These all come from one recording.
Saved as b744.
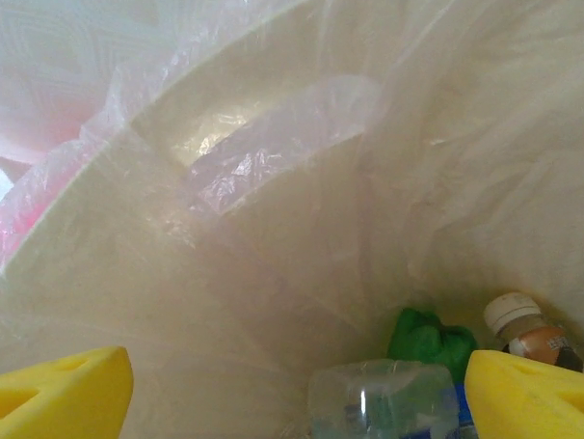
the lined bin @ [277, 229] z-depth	173 mm
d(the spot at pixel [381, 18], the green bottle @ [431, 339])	218 mm
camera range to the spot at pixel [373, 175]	160 mm
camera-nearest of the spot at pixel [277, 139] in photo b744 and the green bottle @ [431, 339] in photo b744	the spot at pixel [277, 139] in photo b744
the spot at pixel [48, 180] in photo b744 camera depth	125 mm
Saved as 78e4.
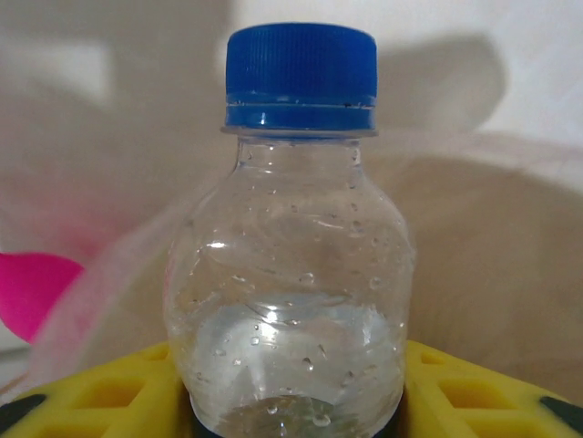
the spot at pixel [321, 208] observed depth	66 mm
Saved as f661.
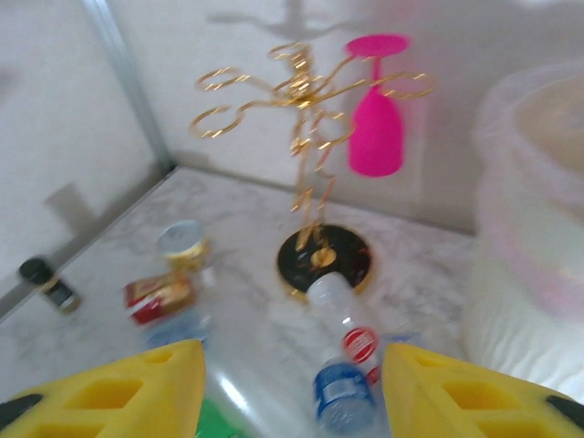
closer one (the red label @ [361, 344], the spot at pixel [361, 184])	the red label @ [361, 344]
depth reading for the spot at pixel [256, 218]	692 mm
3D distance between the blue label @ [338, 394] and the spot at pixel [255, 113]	497 mm
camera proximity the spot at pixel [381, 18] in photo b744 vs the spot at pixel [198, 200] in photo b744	the spot at pixel [381, 18] in photo b744
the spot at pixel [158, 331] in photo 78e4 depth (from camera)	193 mm
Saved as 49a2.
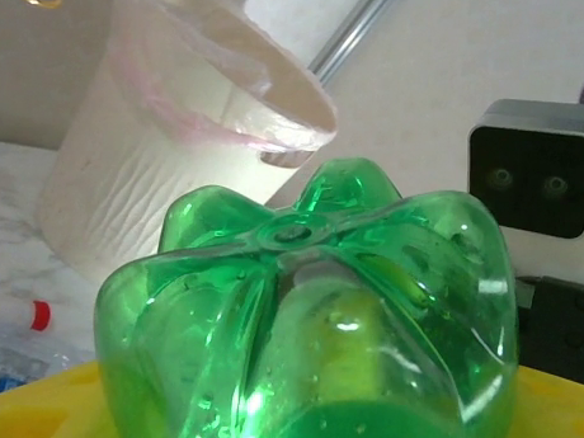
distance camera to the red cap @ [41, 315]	478 mm
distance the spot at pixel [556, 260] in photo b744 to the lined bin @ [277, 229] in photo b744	134 mm
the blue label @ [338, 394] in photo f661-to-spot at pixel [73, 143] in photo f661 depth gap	329 mm
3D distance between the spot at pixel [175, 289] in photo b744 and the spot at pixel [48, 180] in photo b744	63 mm
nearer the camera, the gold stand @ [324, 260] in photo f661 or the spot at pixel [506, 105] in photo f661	the spot at pixel [506, 105] in photo f661
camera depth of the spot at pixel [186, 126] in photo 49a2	467 mm
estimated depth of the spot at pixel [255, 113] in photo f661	668 mm
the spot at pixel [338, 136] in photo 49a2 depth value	933 mm
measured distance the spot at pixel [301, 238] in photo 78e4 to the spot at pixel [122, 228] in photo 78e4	338 mm
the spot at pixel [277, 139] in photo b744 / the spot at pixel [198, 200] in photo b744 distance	38 mm
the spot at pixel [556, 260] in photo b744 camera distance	178 mm
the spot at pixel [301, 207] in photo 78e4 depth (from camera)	65 mm
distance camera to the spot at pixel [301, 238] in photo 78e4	63 mm
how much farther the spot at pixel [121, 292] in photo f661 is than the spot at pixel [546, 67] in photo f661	281 mm
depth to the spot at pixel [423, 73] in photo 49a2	838 mm
